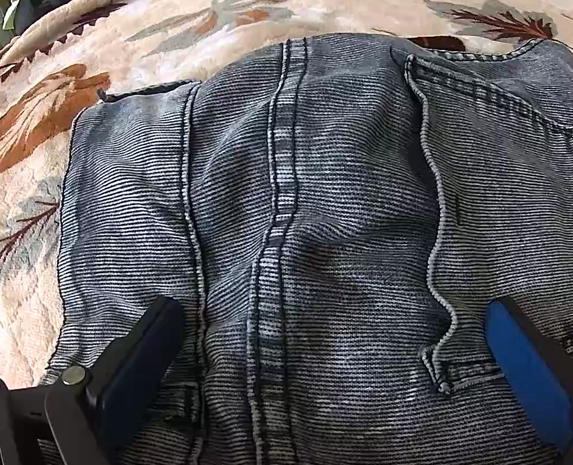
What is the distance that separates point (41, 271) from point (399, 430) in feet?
0.544

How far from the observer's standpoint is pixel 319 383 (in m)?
0.089

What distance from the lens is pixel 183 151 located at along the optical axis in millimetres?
116

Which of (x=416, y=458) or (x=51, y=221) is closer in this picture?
(x=416, y=458)

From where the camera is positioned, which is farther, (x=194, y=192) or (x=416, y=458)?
(x=194, y=192)

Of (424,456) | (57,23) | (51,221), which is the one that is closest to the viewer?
(424,456)

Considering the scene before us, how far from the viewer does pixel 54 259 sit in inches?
5.68

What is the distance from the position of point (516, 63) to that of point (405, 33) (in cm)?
9.3

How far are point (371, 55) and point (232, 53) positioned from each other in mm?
107

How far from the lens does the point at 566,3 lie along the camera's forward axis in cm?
26.6

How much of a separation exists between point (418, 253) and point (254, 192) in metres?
0.053

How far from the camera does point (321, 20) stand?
0.758 feet

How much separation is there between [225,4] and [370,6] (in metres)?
0.135

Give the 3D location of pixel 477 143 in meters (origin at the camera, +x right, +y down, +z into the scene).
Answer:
(0.069, -0.032, 0.110)

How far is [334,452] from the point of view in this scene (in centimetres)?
8.0

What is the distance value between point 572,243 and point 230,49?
209mm

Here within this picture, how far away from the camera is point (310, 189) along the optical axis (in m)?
0.102

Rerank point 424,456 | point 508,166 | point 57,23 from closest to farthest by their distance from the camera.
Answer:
point 424,456 < point 508,166 < point 57,23

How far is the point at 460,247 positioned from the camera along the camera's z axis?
9.9 cm

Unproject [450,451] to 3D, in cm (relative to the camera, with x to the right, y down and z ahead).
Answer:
(4.2, 6.2, 7.5)

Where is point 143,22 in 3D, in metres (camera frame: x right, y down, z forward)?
(-0.150, -0.200, 0.281)

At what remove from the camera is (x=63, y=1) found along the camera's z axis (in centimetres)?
30.3

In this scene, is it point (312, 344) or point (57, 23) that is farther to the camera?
point (57, 23)
